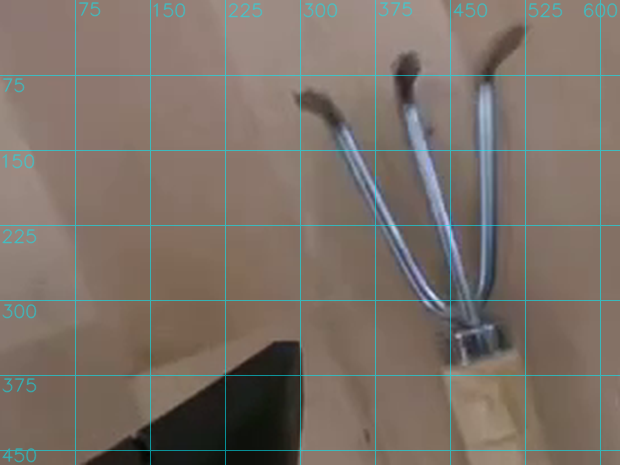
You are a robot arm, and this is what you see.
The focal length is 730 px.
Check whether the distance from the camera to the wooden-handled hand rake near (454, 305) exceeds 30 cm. nope
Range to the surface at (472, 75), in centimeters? about 14.7 cm
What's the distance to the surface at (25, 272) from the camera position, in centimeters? about 16.2 cm
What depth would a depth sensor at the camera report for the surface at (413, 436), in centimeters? about 15.6 cm
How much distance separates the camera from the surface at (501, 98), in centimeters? about 14.7 cm
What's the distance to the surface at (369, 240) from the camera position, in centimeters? about 15.3 cm
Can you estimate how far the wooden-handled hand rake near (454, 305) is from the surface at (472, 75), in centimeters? about 4.8 cm
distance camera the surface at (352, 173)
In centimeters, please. about 15.1 cm
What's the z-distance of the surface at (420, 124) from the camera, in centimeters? about 14.8 cm
